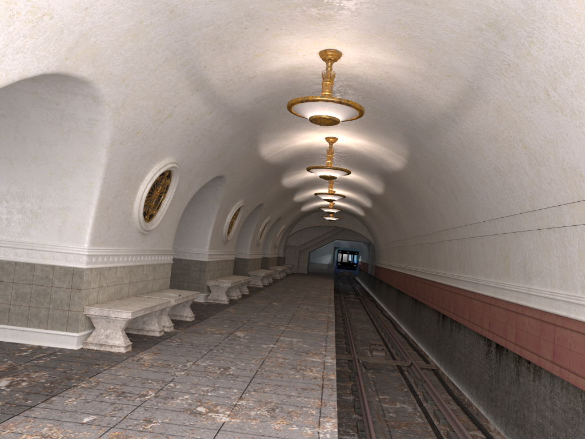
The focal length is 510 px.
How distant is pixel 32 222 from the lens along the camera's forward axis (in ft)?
20.5

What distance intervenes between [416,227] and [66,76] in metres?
11.7

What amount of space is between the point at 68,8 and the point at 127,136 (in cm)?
230

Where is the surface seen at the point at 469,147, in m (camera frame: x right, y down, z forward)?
(2.57, -1.05, 7.36)

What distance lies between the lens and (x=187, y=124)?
24.1 feet

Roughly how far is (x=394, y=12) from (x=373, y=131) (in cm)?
485

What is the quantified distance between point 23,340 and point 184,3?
173 inches

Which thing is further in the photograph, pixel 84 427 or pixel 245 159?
pixel 245 159

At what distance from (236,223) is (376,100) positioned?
7.13m

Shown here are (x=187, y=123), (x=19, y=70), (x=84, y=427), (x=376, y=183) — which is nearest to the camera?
(x=84, y=427)

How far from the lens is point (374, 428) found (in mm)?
7044

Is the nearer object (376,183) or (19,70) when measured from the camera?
(19,70)

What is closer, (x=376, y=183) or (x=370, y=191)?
(x=376, y=183)

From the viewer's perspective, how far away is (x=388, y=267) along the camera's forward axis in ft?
76.4

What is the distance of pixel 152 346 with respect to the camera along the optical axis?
6628 millimetres

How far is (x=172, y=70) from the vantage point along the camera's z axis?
578cm

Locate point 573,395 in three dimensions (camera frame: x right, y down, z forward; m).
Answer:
(3.04, 1.90, 5.47)

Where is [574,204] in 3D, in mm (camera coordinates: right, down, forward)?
(2919, -157, 5245)

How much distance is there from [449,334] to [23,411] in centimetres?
926

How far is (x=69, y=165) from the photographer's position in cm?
607

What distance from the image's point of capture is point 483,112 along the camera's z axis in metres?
6.16

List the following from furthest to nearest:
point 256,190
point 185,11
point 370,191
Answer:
point 370,191 > point 256,190 > point 185,11

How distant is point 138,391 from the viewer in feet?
15.3
